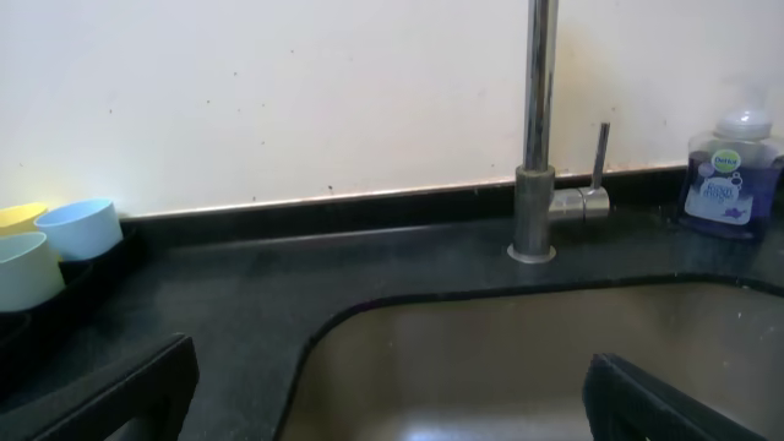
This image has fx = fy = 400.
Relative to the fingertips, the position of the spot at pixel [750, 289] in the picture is higher.
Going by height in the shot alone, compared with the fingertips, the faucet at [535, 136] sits higher.
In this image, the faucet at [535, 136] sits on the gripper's right.
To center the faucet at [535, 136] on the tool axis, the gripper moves 5.1 inches to the right and 1.1 inches down.
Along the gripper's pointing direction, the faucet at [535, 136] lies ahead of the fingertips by 11.7 inches.
